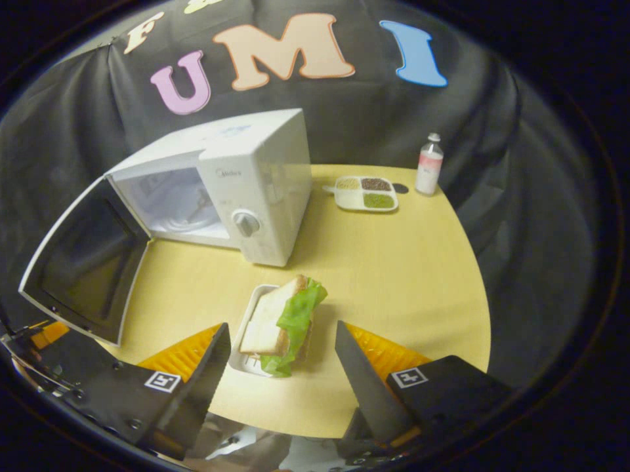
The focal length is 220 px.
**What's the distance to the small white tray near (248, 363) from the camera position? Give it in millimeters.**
231 mm from the camera.

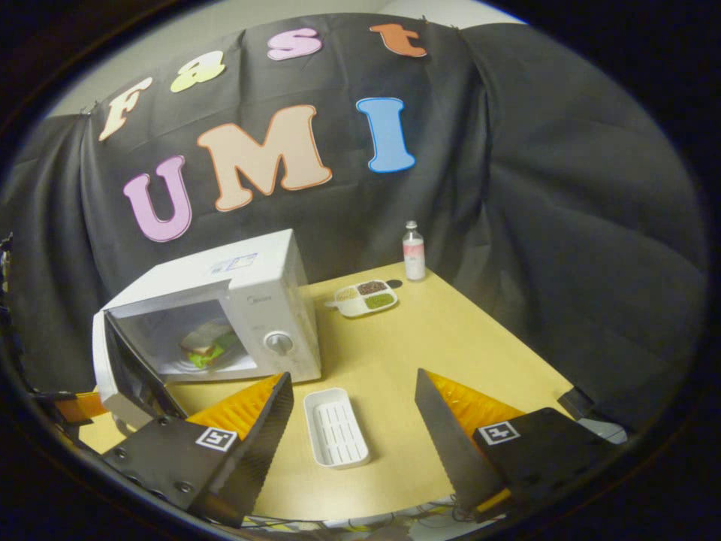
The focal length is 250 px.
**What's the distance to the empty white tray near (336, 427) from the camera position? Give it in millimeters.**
285 mm from the camera.

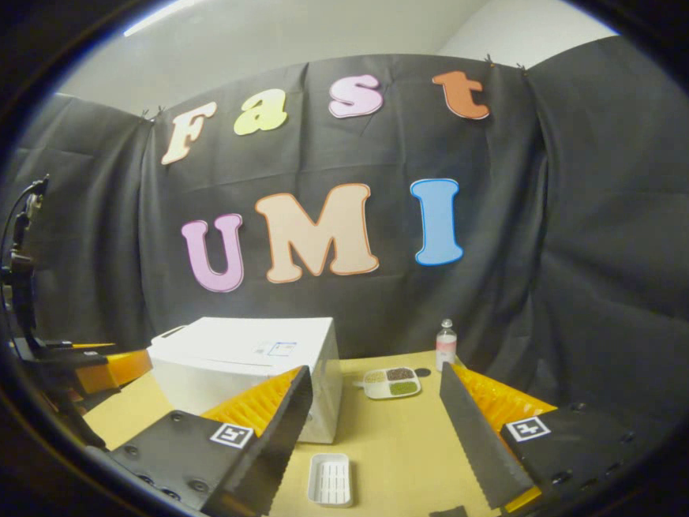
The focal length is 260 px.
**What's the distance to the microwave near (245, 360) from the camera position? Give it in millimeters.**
417 mm from the camera.

